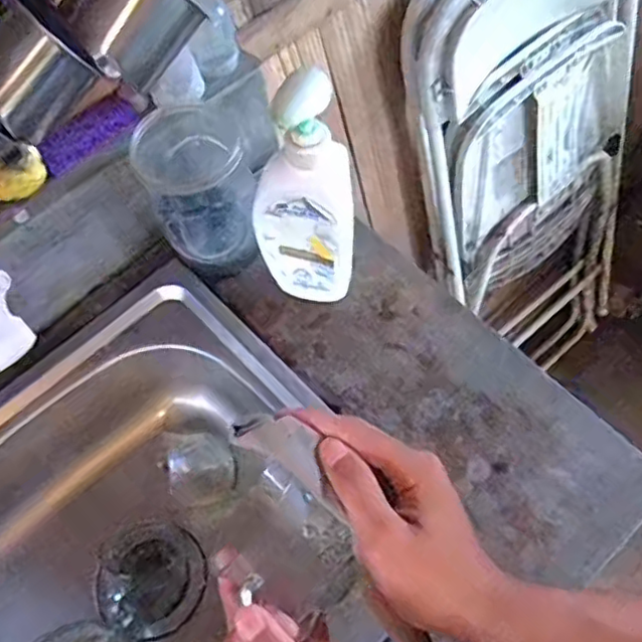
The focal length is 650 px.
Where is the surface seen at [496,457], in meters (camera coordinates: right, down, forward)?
(0.152, 0.118, 0.560)

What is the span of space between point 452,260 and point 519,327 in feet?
2.137

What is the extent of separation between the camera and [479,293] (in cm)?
114.0

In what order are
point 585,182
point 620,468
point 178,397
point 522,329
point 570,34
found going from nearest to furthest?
1. point 620,468
2. point 178,397
3. point 570,34
4. point 585,182
5. point 522,329

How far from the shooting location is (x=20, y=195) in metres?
0.568

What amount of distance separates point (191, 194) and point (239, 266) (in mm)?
99

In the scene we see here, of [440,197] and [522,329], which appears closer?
[440,197]

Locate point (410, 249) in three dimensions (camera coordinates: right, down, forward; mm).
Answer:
(142, -115, 1029)

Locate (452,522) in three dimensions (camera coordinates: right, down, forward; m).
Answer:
(0.070, 0.107, 0.343)

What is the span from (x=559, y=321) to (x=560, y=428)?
110.6 centimetres

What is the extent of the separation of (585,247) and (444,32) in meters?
0.759

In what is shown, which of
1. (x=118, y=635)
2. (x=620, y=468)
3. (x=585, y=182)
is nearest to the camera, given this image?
(x=620, y=468)

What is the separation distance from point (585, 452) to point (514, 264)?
25.02 inches

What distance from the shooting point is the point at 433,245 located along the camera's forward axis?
1038mm

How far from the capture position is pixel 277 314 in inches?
25.23

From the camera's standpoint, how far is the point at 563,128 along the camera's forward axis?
1.015m

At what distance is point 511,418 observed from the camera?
57.6 cm

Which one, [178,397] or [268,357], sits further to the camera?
[178,397]

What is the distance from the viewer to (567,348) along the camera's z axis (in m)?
1.650

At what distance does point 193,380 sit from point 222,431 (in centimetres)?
6.3

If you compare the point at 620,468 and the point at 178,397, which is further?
the point at 178,397

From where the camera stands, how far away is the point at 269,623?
0.320 m

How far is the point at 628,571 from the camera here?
1242mm
